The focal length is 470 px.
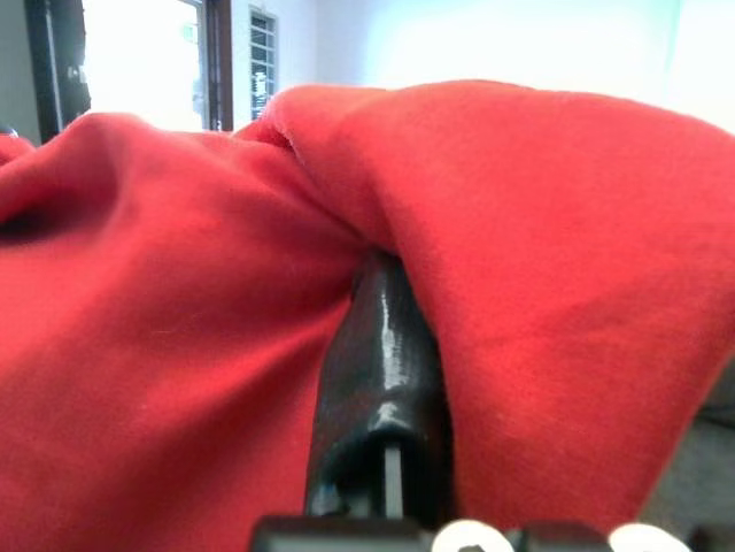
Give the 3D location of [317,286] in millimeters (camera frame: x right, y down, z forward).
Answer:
(-9, 4, 85)

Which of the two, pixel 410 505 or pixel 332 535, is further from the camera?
pixel 410 505

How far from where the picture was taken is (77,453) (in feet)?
0.22

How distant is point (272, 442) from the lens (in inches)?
2.90

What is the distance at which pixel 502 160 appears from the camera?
0.198ft

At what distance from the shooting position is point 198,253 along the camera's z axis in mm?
81

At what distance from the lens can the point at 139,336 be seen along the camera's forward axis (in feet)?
0.24

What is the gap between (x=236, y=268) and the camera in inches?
3.21

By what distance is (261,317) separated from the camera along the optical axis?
81 mm

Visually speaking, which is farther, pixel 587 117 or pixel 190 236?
pixel 190 236

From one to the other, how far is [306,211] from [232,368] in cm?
3.1

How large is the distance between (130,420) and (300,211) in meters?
0.04

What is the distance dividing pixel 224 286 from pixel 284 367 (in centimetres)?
1.8

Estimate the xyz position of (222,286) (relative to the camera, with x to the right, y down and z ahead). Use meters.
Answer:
(-0.025, 0.003, 0.080)

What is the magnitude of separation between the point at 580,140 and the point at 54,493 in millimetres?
88

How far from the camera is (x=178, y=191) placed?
8.7 cm

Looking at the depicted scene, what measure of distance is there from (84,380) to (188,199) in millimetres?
35

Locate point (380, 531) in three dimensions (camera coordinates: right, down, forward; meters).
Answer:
(0.002, 0.030, 0.052)

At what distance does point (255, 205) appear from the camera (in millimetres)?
86

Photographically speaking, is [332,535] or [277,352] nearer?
[332,535]

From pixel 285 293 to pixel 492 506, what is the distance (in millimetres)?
49
